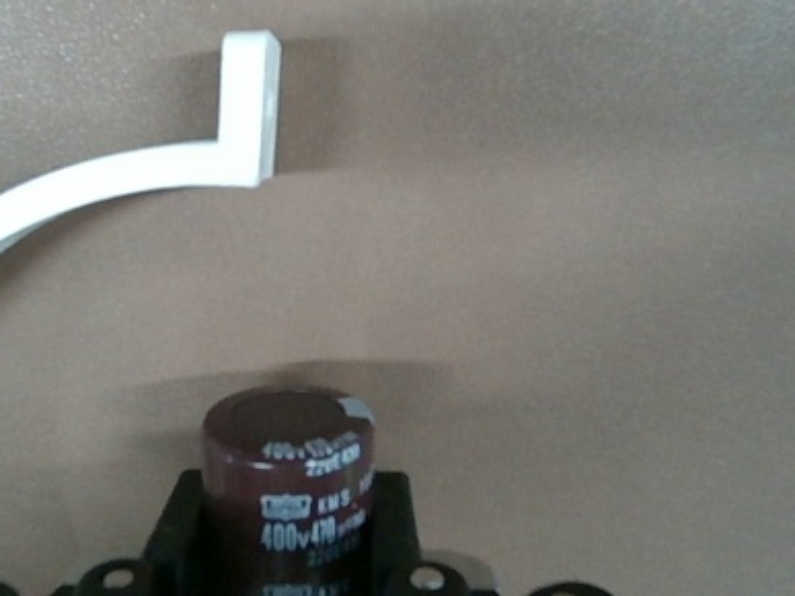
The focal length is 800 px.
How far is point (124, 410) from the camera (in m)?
0.166
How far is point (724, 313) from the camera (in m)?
0.164
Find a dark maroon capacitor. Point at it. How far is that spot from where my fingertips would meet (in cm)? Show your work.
Where the fingertips would meet: at (291, 546), depth ≈ 16.4 cm
Dark maroon capacitor: at (286, 453), depth ≈ 12.9 cm
Ahead = object depth − fingertip depth = 12.9 − 16.4 = -3.5 cm
Right of the fingertips ≈ 0.1 cm
Down from the fingertips ≈ -2.8 cm
Straight-line distance = √(ahead² + right² + down²) = √((-3.5)² + 0.1² + (-2.8)²) = 4.5 cm
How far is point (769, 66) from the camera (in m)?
0.153
